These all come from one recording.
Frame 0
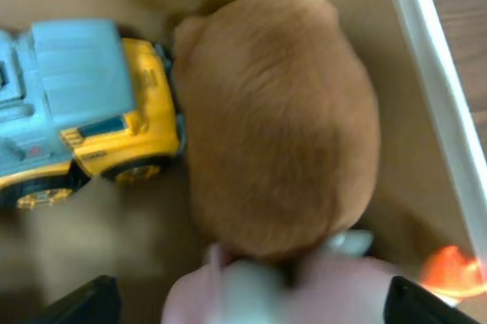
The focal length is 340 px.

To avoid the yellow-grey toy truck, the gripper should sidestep right.
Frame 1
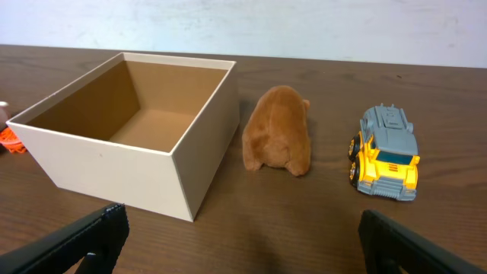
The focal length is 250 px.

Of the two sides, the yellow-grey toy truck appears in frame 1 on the right.
